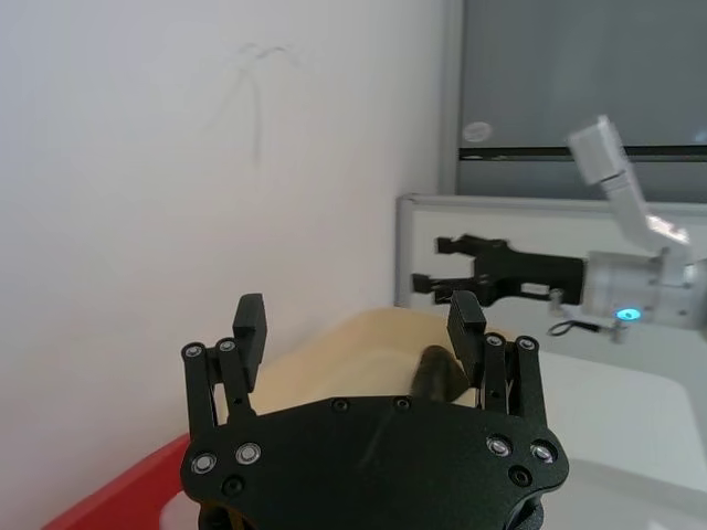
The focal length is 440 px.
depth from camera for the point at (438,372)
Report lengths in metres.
~0.555 metres
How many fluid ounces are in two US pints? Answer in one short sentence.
Two US pints equal 32 US fluid ounces.
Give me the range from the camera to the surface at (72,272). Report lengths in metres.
~0.369 metres
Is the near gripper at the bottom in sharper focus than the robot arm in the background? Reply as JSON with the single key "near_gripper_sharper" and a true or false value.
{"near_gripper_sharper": true}
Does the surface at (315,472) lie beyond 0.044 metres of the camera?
yes
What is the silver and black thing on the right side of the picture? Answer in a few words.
A robot arm with a gripper
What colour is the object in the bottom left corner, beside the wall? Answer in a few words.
Red
